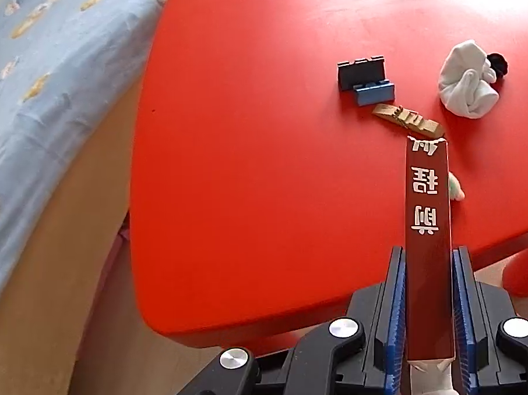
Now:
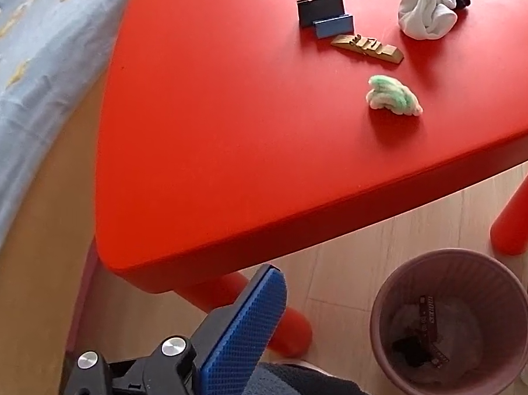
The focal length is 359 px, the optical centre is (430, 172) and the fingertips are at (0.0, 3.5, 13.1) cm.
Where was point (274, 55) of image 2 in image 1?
[314, 118]
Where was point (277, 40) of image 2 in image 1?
[316, 101]
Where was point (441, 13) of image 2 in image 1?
[484, 93]
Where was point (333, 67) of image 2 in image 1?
[374, 139]
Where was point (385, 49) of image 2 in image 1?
[427, 124]
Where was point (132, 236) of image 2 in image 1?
[176, 301]
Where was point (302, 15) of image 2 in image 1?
[341, 77]
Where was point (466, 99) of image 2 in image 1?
[505, 182]
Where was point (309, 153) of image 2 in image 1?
[355, 234]
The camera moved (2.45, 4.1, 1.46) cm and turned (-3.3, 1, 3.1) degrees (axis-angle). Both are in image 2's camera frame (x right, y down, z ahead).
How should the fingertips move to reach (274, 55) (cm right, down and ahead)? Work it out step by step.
In image 1: (314, 118)
Lens distortion: too large to triangulate
Estimated depth ≈ 25.5 cm
Right of the camera ≈ -12.3 cm
Down from the camera ≈ -9.3 cm
Offset = (right, down, depth) - fingertips = (-12.3, -9.3, 25.5) - (0.0, 3.5, 13.1) = (-12.3, -12.8, 12.4) cm
Between the fingers? no
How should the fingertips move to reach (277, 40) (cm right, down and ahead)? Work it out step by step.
In image 1: (316, 101)
Lens distortion: too large to triangulate
Estimated depth ≈ 26.5 cm
Right of the camera ≈ -12.7 cm
Down from the camera ≈ -11.0 cm
Offset = (right, down, depth) - fingertips = (-12.7, -11.0, 26.5) - (0.0, 3.5, 13.1) = (-12.7, -14.5, 13.4) cm
Between the fingers? no
